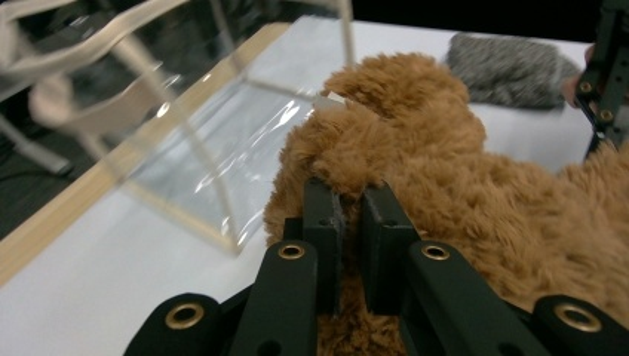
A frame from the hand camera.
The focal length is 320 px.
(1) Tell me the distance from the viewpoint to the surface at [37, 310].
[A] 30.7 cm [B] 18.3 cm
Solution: A
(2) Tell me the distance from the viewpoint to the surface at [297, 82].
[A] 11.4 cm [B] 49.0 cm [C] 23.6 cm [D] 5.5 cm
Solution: B
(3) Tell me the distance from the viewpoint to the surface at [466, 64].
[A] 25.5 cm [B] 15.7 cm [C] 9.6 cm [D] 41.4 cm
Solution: D
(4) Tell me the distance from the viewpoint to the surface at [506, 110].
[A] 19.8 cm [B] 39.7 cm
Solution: B
